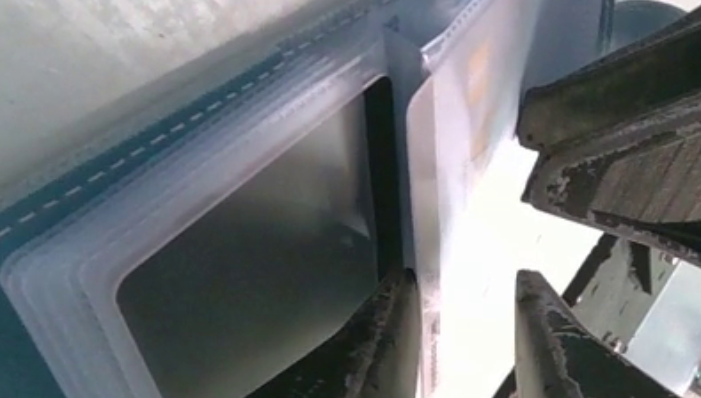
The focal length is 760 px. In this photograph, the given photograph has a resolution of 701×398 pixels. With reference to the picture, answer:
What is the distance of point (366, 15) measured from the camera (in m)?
0.123

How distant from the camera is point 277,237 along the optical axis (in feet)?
0.400

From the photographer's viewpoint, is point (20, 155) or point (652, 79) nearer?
point (20, 155)

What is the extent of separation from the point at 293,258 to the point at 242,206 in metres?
0.018

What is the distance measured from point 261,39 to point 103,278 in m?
0.040

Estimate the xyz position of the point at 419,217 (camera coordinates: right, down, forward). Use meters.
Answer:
(0.013, 0.003, 0.142)

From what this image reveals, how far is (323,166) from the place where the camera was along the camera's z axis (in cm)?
12.4

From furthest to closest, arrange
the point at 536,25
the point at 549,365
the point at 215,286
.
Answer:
the point at 536,25
the point at 215,286
the point at 549,365

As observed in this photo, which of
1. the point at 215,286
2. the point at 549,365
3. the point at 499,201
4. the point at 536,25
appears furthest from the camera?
the point at 499,201

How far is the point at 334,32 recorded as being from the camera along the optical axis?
120 millimetres

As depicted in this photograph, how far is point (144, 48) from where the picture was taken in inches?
3.94

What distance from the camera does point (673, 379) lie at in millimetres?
648

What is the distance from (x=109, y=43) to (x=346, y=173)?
4.6 cm

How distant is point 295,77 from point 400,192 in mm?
36

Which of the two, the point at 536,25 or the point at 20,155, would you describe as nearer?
the point at 20,155

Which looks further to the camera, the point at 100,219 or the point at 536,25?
the point at 536,25

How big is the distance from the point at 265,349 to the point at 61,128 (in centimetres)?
5.2

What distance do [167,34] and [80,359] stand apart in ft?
0.138

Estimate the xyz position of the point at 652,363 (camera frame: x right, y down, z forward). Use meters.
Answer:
(0.211, 0.115, 0.509)

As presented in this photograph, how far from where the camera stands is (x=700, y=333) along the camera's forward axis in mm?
630

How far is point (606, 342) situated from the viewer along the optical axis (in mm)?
343

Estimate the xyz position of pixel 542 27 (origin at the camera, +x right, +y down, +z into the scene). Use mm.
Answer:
(41, -36, 157)

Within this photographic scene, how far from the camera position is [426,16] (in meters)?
0.123
